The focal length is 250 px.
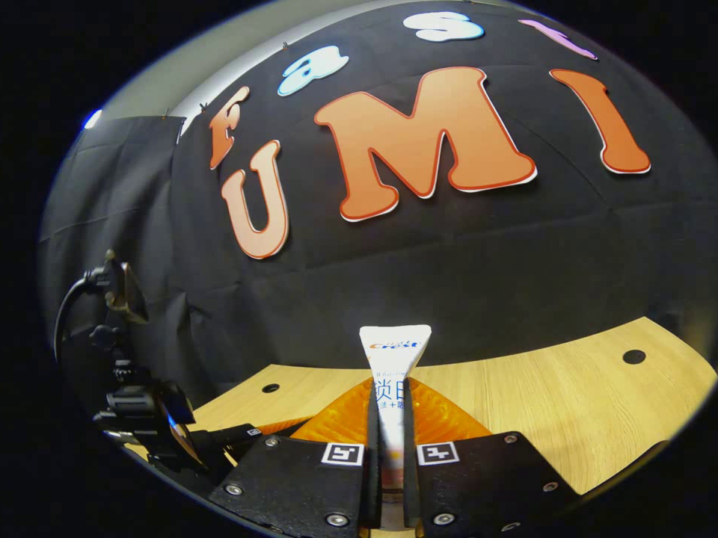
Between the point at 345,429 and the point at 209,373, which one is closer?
the point at 345,429

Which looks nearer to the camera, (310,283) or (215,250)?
(310,283)

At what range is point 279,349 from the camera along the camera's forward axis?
68.5 cm

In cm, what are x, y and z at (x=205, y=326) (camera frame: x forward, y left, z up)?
(75.2, 59.4, -23.6)

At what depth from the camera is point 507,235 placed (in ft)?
1.093

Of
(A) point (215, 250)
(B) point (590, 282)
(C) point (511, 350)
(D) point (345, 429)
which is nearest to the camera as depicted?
(D) point (345, 429)

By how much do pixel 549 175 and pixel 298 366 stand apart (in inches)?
32.28

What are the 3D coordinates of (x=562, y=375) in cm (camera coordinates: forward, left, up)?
(25.5, -33.9, -20.7)

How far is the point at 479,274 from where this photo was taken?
374 millimetres

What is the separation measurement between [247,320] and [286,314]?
215mm

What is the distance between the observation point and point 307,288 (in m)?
0.556

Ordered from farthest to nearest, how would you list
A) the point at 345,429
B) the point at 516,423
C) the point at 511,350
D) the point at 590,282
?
the point at 511,350 > the point at 590,282 > the point at 516,423 > the point at 345,429

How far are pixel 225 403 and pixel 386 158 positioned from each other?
803mm

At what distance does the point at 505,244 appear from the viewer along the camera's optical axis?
0.339 metres

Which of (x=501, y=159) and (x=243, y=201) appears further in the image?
(x=243, y=201)

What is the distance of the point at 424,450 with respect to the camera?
5.7 cm

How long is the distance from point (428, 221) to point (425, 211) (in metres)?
0.020

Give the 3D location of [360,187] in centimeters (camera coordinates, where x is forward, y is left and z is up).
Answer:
(43.0, 0.0, 17.6)

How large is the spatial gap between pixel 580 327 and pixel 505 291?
203mm

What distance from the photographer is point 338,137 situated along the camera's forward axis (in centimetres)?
42.4

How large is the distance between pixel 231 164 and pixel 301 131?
0.305 meters

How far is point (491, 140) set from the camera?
0.969 feet

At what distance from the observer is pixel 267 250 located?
59.3cm
